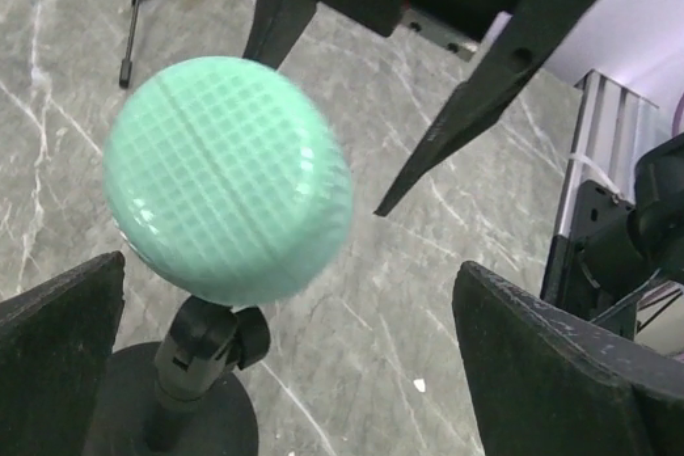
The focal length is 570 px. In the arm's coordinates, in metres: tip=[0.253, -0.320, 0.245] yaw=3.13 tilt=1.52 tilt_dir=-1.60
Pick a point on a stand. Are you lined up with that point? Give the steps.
Stand: pixel (171, 448)
Where the gripper would land, going straight down: (230, 370)
Error right in the image ≈ -0.009 m
Error up in the image ≈ -0.002 m
Image right, in the arm's axes = (cos(yaw), sin(yaw)) = (cos(3.13), sin(3.13)) = (-1.000, 0.012)
Image up, in the arm's axes = (-sin(yaw), cos(yaw)) = (-0.012, -1.000)
Move = error right × image right + error up × image up = -0.009 × (-1.000, 0.012) + (-0.002) × (-0.012, -1.000) = (0.009, 0.002) m
Goal = tip + move = (0.253, -0.320) + (0.009, 0.002) = (0.262, -0.318) m
Distance to move = √(0.009² + 0.002²) = 0.009 m
Lined up (within 0.02 m)? 0.009 < 0.02, so yes
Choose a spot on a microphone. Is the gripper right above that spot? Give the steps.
Microphone: pixel (228, 189)
Where the gripper would land, going straight down: (230, 370)
Error right in the image ≈ -0.024 m
Error up in the image ≈ -0.022 m, ignoring height (the point only appears above the landing spot because of the viewpoint)
Image right, in the arm's axes = (cos(yaw), sin(yaw)) = (cos(3.13), sin(3.13)) = (-1.000, 0.012)
Image up, in the arm's axes = (-sin(yaw), cos(yaw)) = (-0.012, -1.000)
Move = error right × image right + error up × image up = -0.024 × (-1.000, 0.012) + (-0.022) × (-0.012, -1.000) = (0.024, 0.022) m
Goal = tip + move = (0.253, -0.320) + (0.024, 0.022) = (0.277, -0.298) m
Distance to move = √(0.024² + 0.022²) = 0.033 m
Lined up (within 0.02 m)? 0.033 ≥ 0.02, so no
